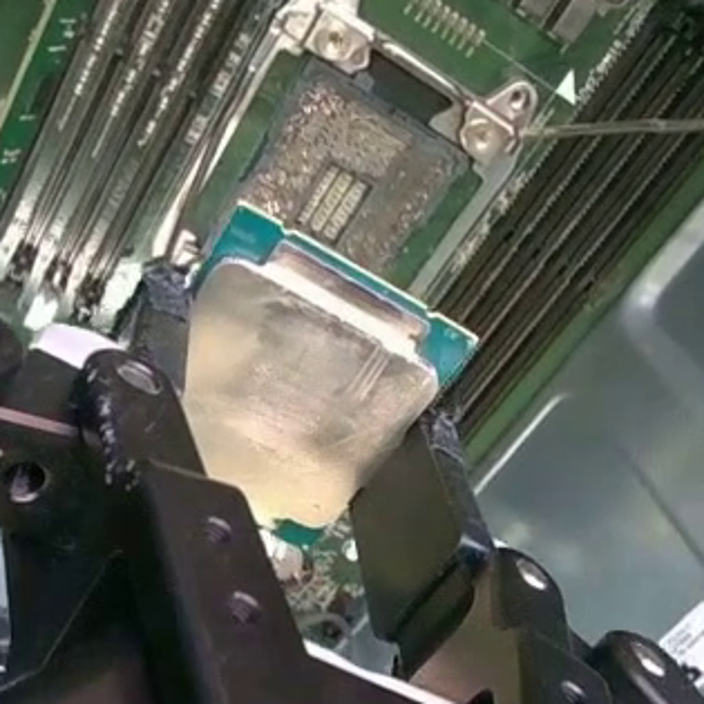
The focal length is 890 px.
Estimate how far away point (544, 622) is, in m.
0.12
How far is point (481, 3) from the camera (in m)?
0.21
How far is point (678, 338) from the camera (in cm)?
24.4
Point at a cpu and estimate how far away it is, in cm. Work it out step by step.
Location: (316, 363)
Endpoints: (191, 316), (393, 444)
Size in pixels = sqrt((393 - 191)^2 + (444 - 316)^2) = 239 px
Physical size ≈ 4.0 cm
Distance from the camera = focal length * physical size / size in pixels = 890 * 4.0 / 239 = 14.9 cm
